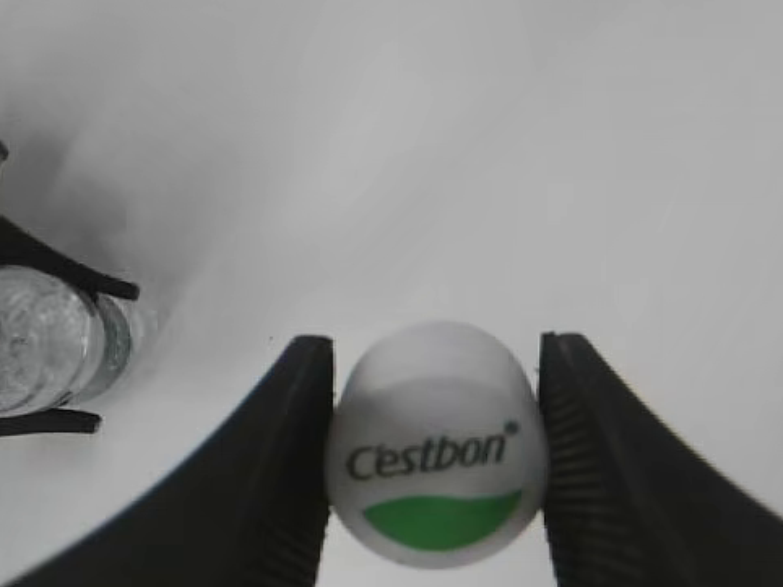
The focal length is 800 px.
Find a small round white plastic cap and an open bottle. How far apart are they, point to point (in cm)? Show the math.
Small round white plastic cap: pixel (439, 441), depth ≈ 10.4 cm
Open bottle: pixel (13, 343), depth ≈ 29.5 cm
Gap in the image plane ≈ 15.9 cm
Depth gap = 29.5 - 10.4 = 19.1 cm
Straight-line distance = √(gap in the image plane² + depth gap²) = √(15.9² + 19.1²) = 24.9 cm
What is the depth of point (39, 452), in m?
0.402
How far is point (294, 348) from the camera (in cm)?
11.1
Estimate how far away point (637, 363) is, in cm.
43.1
